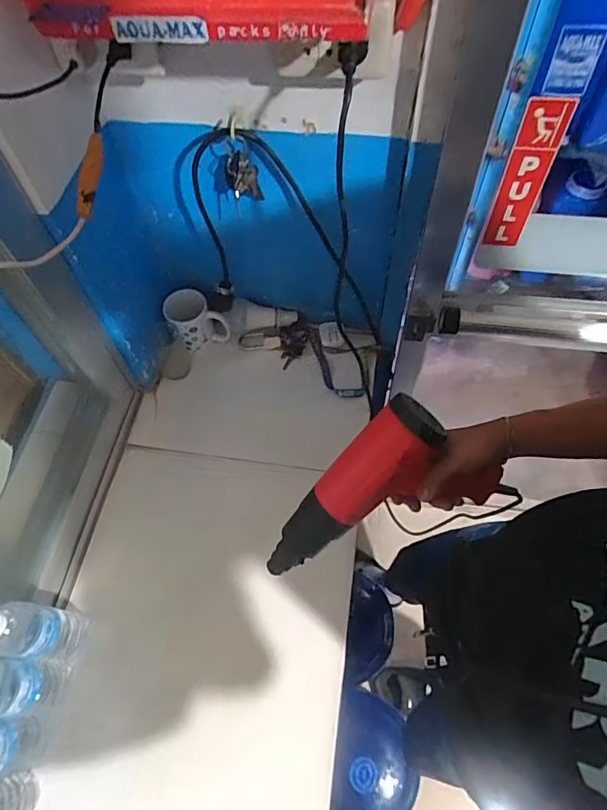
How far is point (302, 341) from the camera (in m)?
0.94
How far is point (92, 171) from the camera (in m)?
0.53
